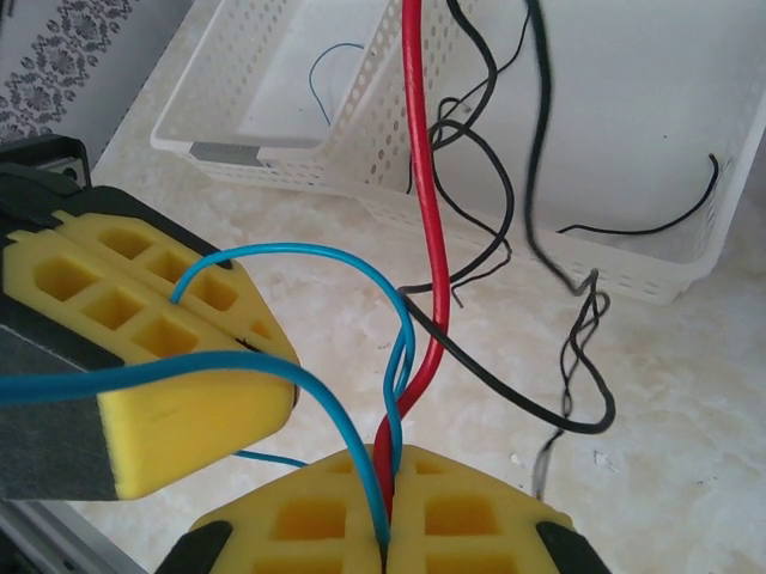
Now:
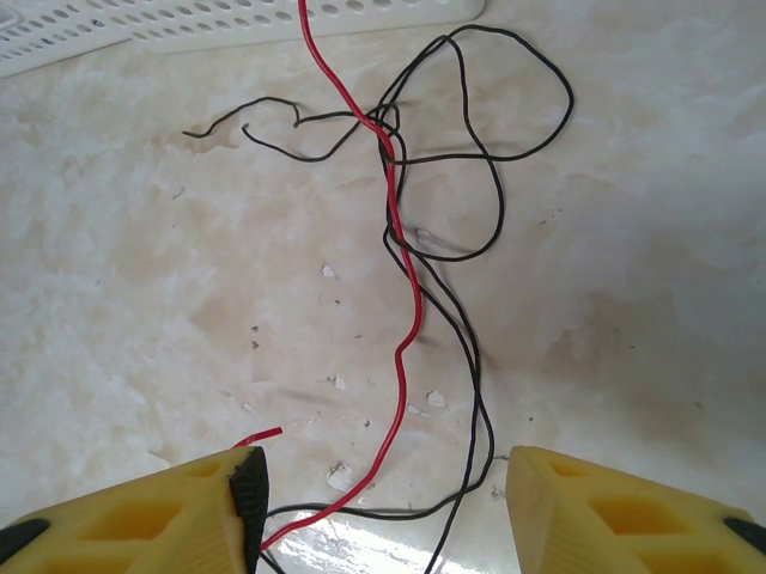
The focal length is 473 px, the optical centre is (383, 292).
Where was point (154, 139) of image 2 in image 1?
[366, 290]
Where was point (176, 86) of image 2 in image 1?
[392, 253]
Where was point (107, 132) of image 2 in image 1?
[319, 266]
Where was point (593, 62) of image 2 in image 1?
[753, 374]
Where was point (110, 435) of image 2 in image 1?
hidden
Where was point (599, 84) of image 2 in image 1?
[756, 392]
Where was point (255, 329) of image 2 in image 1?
hidden
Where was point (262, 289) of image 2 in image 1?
[455, 454]
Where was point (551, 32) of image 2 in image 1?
[723, 338]
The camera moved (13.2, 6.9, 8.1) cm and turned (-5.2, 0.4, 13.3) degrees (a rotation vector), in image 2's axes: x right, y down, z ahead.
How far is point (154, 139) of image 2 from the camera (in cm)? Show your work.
In image 1: (366, 290)
Lens distortion: small
With the camera's turn undone = (366, 290) rotated by (5.2, -0.4, -13.3) degrees = (358, 252)
Parallax in x = 358 - 154 = 204 px
Pixels from centre = 358 - 383 = -25 px
Depth = (focal length · move right - pixels from centre · move ahead) / parallax = (473 · 13.2 - (-25) · 8.1) / 204 = (6243.6 - (-202.5)) / 204 = 6446.1 / 204 = 31.6 cm
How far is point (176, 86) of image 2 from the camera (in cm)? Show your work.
In image 1: (392, 253)
Lens distortion: small
With the camera's turn undone = (392, 253) rotated by (5.2, -0.4, -13.3) degrees = (374, 209)
Parallax in x = 374 - 176 = 198 px
Pixels from centre = 374 - 383 = -9 px
Depth = (focal length · move right - pixels from centre · move ahead) / parallax = (473 · 13.2 - (-9) · 8.1) / 198 = (6243.6 - (-72.9)) / 198 = 6316.5 / 198 = 31.9 cm
